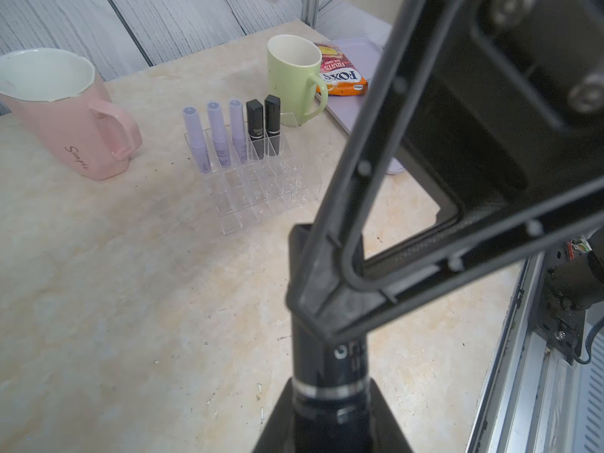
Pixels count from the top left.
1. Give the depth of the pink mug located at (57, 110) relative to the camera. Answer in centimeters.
about 27 cm
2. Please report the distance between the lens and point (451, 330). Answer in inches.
about 12 in
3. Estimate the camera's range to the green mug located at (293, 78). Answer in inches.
about 15 in
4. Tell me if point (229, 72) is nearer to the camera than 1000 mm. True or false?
true
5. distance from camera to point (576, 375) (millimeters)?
about 290 mm
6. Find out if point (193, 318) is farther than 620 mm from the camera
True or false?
false
